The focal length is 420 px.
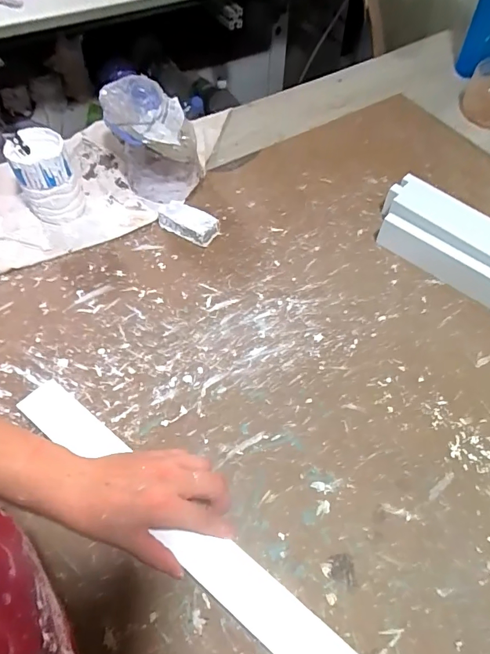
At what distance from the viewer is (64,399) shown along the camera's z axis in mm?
417

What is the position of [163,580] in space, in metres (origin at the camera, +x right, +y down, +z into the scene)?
(-0.068, 0.213, 0.327)

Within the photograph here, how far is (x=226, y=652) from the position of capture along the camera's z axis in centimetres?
29.6

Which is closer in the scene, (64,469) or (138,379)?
(64,469)

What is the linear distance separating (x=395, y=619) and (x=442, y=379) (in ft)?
0.814

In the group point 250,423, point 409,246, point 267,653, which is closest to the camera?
point 267,653

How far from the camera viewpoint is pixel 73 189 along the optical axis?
572 millimetres

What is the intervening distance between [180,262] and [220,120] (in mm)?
312

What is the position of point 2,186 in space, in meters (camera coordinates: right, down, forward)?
(-0.330, -0.185, 0.627)

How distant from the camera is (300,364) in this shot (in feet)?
1.504

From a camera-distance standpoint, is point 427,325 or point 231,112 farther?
point 231,112

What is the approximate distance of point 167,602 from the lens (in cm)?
31.8

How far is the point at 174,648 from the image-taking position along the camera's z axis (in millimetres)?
299

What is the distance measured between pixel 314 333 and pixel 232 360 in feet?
0.331

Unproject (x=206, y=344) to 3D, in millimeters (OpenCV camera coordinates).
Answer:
(-42, 23, 475)

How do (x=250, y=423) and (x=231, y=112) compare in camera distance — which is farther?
(x=231, y=112)

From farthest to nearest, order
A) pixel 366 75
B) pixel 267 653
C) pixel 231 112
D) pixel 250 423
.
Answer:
pixel 366 75 → pixel 231 112 → pixel 250 423 → pixel 267 653

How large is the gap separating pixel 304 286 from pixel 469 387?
226 millimetres

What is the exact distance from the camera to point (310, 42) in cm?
176.7

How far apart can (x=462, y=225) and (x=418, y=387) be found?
0.242 m

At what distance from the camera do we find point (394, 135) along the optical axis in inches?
27.15

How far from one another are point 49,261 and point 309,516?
0.431 meters

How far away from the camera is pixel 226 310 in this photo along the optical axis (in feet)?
1.652
